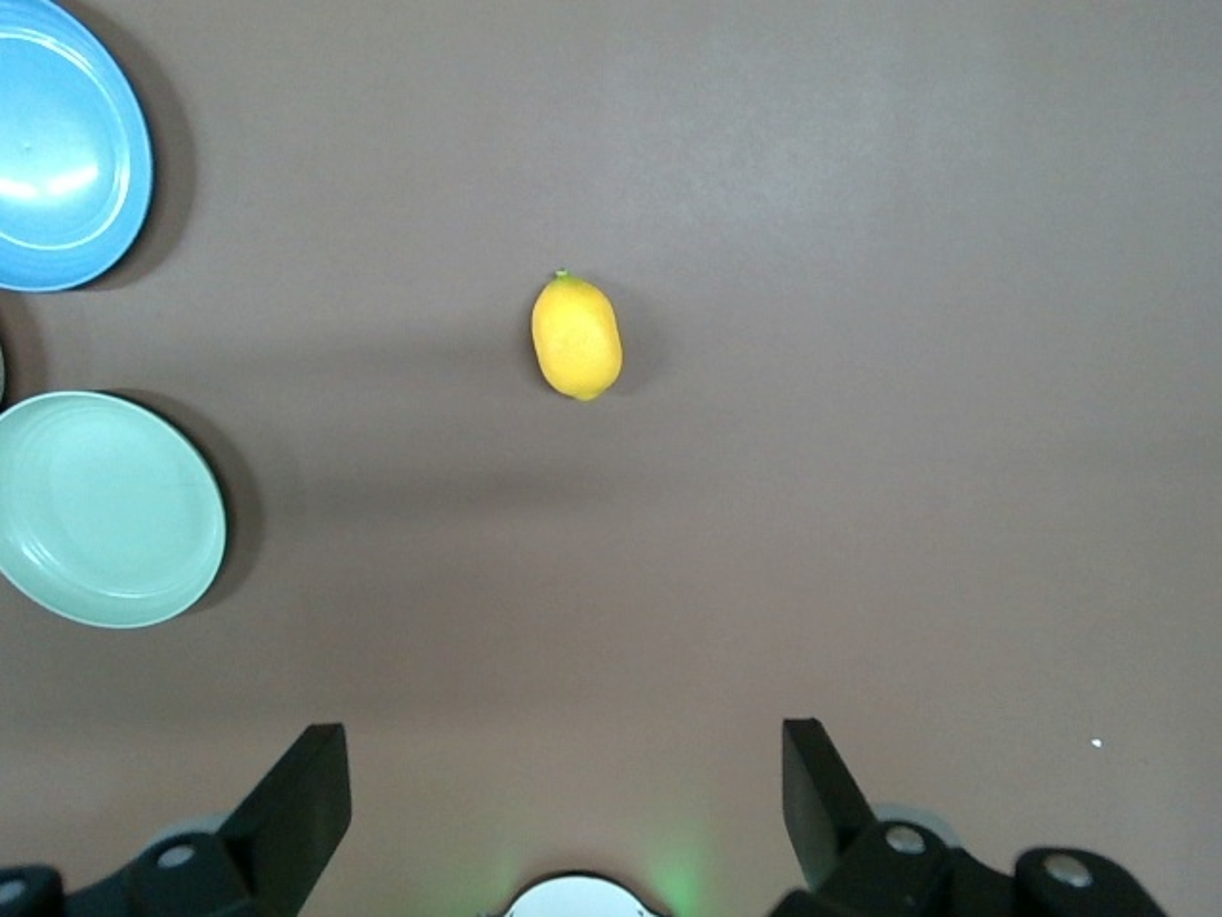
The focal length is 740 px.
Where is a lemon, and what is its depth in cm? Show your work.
Position in the image: (575, 329)
Endpoints: (560, 270), (590, 400)
Size in pixels = √((590 − 560)² + (400 − 270)²) = 133 px
Physical size ≈ 9.4 cm
Distance from the camera = focal length × physical size / size in pixels = 740 × 9.4 / 133 = 52.3 cm
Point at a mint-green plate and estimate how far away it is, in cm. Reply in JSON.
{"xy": [111, 507], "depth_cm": 59.0}
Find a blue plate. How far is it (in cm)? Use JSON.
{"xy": [73, 132], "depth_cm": 51.2}
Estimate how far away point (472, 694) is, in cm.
64.4
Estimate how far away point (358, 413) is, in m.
0.575
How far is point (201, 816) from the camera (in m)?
0.681
